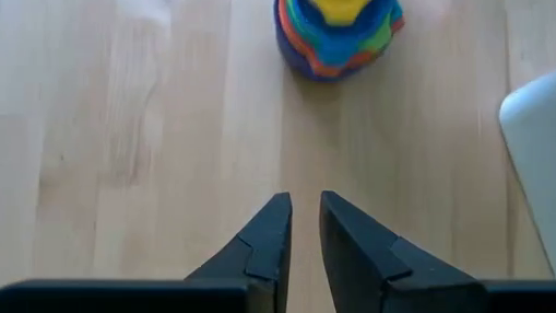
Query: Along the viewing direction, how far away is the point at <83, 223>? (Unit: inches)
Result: 10.8 in.
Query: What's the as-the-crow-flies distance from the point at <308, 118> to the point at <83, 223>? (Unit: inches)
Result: 7.7 in.
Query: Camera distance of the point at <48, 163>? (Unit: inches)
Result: 10.8 in.
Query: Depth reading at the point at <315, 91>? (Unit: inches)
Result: 11.4 in.
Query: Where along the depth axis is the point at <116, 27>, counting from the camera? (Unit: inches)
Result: 11.3 in.
